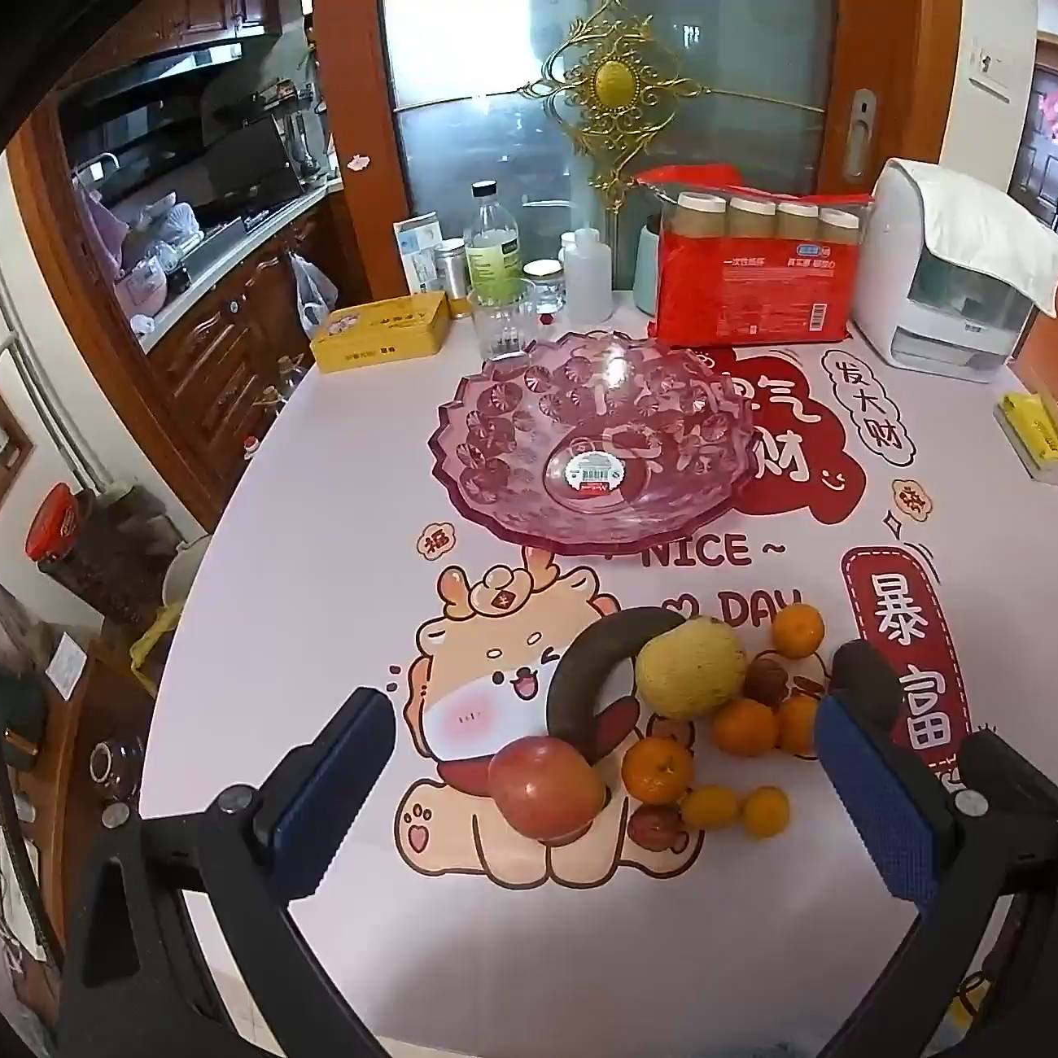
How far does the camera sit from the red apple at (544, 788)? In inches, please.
9.9 inches
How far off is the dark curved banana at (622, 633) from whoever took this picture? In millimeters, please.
344 millimeters
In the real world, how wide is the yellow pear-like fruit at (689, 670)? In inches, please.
2.8 inches
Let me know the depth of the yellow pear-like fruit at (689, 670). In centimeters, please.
29.0 centimeters
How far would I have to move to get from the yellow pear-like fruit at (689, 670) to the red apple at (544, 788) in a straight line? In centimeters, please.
10.9 centimeters
